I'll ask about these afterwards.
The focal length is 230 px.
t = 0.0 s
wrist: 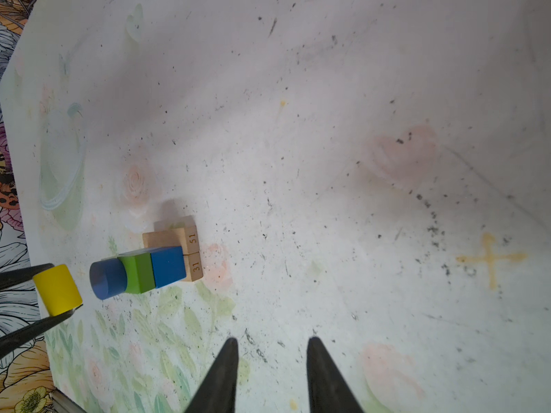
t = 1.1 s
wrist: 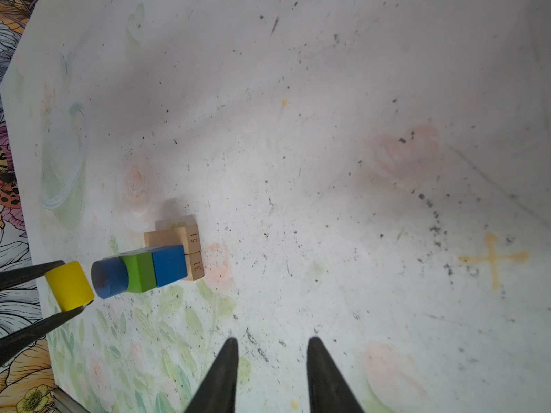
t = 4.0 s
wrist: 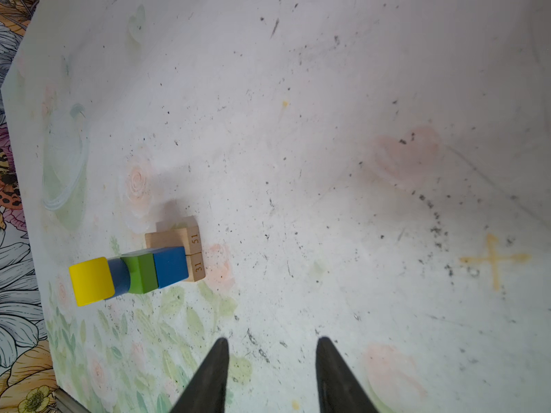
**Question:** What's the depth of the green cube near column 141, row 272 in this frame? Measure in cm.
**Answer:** ~18.7 centimeters

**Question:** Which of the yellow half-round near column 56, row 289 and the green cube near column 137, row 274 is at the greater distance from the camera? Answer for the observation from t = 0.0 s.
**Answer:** The green cube

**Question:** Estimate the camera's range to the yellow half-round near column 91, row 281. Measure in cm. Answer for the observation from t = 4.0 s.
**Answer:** ~16.9 centimeters

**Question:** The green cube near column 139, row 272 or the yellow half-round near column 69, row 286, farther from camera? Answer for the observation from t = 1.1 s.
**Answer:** The green cube

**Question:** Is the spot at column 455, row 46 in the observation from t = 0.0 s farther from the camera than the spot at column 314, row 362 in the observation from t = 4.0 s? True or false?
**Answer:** False

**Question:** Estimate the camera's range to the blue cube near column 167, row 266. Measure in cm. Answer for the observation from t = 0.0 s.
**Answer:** ~20.7 centimeters

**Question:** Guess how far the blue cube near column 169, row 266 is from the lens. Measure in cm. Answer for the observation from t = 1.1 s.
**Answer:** ~20.8 centimeters

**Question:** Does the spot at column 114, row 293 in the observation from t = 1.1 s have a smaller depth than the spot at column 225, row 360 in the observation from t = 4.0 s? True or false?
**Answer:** False

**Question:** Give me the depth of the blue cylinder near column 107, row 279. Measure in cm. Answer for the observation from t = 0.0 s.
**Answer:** ~18.0 centimeters

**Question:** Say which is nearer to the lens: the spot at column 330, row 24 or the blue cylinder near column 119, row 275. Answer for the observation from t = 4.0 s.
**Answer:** The spot at column 330, row 24

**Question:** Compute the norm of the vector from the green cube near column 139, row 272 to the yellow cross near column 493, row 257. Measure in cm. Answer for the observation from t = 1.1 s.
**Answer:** ~23.3 centimeters

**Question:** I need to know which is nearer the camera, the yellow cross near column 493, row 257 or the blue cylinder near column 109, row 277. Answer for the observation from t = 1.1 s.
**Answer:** The yellow cross

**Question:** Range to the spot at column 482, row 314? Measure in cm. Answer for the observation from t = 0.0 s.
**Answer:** ~12.0 centimeters

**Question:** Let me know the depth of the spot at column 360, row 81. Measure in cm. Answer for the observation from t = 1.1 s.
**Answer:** ~14.4 centimeters

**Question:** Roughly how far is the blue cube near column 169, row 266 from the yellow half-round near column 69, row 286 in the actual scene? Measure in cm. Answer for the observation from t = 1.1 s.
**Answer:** ~6.9 centimeters

